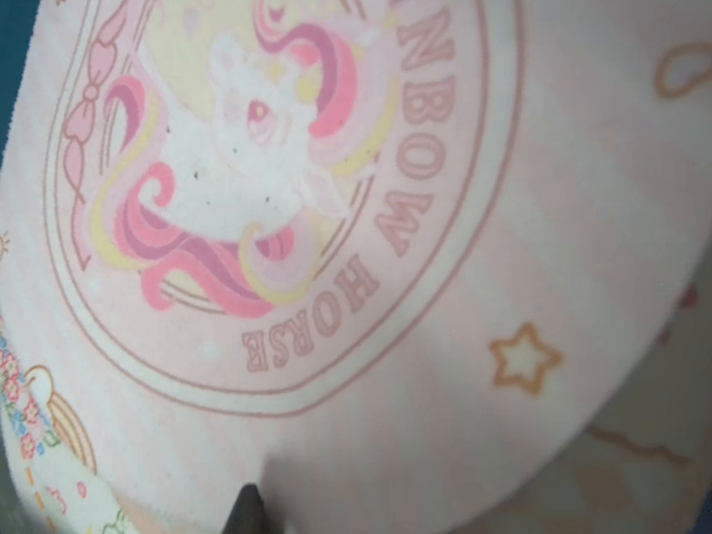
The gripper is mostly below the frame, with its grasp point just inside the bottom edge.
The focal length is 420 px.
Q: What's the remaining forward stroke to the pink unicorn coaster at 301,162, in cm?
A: 2.1 centimeters
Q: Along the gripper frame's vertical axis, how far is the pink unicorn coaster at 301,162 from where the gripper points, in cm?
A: up by 6.9 centimeters
